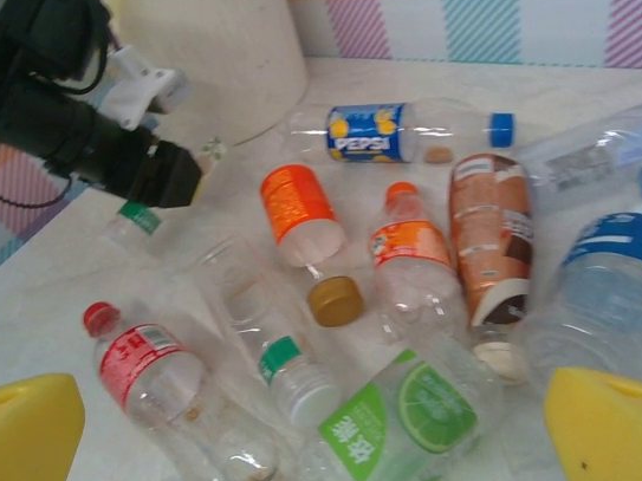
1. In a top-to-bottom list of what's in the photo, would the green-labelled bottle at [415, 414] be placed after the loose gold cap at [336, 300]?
Yes.
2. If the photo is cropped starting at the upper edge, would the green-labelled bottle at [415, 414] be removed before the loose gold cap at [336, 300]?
No.
